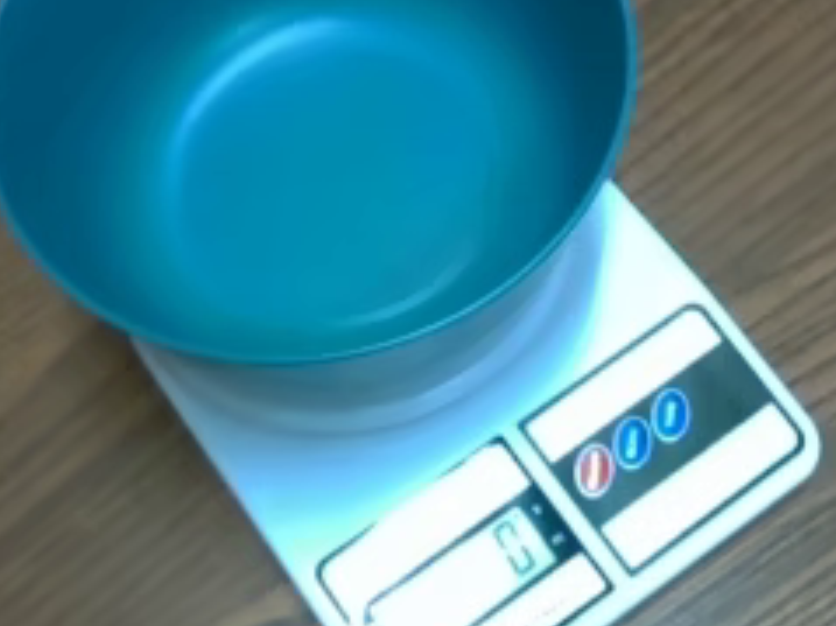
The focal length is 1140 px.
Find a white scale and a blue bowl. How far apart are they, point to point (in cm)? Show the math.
White scale: pixel (487, 494), depth ≈ 33.2 cm
Blue bowl: pixel (309, 57), depth ≈ 35.6 cm
Gap across the image ≈ 14.7 cm
Depth gap = 35.6 - 33.2 = 2.4 cm
Total distance = √(gap across the image² + depth gap²) = √(14.7² + 2.4²) = 14.9 cm
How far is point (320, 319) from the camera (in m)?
0.337
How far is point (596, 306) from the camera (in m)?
0.346
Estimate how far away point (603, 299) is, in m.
0.347
